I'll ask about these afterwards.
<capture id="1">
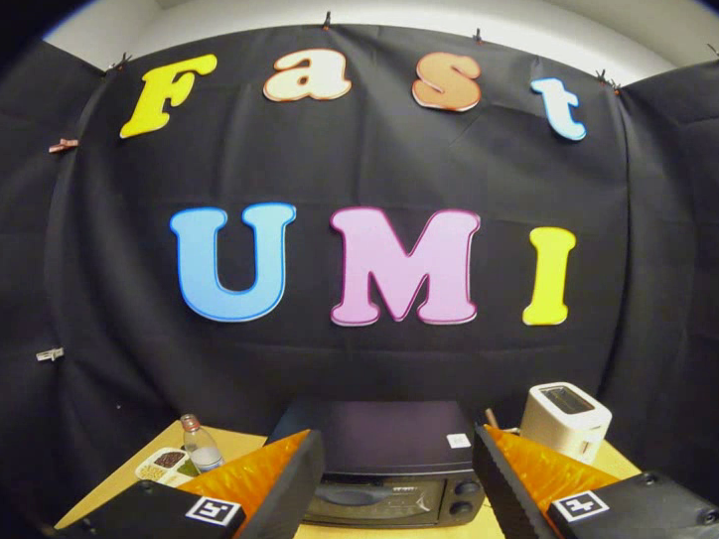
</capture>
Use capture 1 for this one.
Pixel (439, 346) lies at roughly 66.9cm from the camera.
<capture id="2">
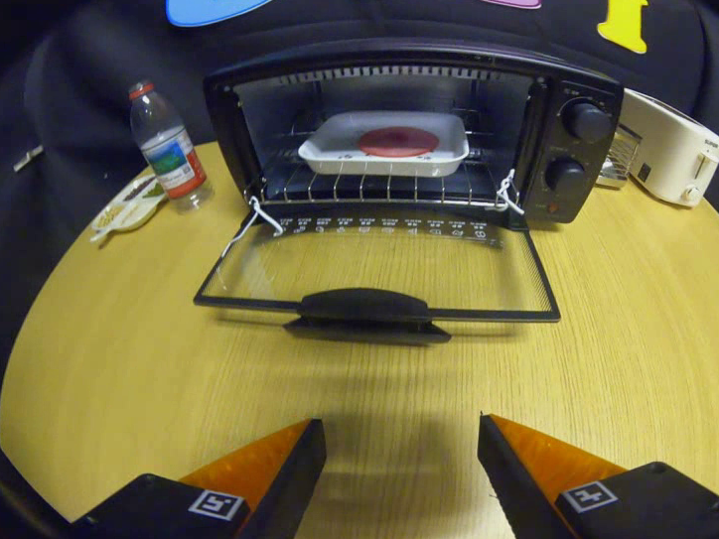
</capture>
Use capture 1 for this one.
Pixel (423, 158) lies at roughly 64.6cm from the camera.
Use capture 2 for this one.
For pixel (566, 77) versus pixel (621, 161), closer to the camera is pixel (566, 77).
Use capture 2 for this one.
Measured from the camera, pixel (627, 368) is 14.8cm away.
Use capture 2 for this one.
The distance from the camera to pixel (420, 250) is 25.5cm.
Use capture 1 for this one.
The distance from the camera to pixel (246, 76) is 63.6cm.
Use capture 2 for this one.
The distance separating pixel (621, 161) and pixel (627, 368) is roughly 35.6cm.
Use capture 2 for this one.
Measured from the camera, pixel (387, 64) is 15.9cm away.
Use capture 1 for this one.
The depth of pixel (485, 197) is 65.2cm.
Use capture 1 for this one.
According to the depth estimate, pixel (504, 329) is 66.6cm from the camera.
